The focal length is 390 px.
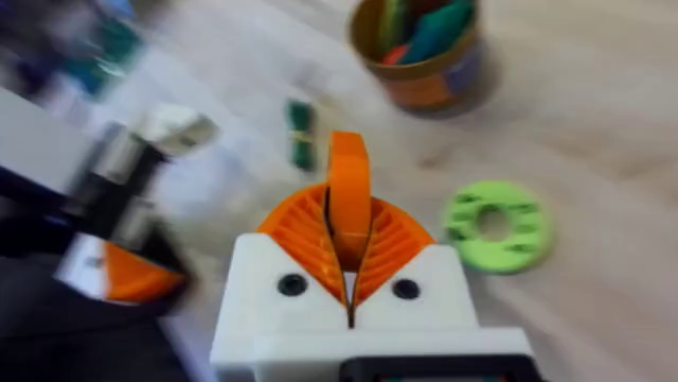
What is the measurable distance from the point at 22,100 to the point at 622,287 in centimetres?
52.1

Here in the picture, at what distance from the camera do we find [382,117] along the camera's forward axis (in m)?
0.493

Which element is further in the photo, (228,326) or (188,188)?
(188,188)

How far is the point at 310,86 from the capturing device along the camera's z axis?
0.564 m

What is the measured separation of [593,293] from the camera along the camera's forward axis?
32.4cm

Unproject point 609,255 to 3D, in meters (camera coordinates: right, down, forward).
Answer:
(0.229, 0.060, 0.333)

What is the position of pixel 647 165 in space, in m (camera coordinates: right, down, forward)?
(0.279, -0.019, 0.355)

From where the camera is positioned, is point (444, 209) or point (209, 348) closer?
point (444, 209)

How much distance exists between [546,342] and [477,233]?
0.348ft

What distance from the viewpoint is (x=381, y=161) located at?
1.525ft

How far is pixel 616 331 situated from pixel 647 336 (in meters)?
0.020

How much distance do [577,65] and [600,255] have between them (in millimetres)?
217

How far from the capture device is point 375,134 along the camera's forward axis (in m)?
0.487

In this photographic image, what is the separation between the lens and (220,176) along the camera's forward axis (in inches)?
22.00

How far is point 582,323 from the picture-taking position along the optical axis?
318mm

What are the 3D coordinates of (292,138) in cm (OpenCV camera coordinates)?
(-6.8, -6.3, 52.1)

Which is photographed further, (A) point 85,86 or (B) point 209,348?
(A) point 85,86

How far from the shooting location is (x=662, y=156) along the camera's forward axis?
13.92 inches

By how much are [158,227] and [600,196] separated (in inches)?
21.63

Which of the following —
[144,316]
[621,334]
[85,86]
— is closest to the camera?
[621,334]

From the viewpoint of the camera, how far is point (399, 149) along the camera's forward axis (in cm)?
46.3

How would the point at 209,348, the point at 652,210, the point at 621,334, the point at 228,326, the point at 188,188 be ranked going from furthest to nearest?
the point at 188,188
the point at 209,348
the point at 652,210
the point at 621,334
the point at 228,326

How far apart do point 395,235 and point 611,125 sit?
1.106 feet
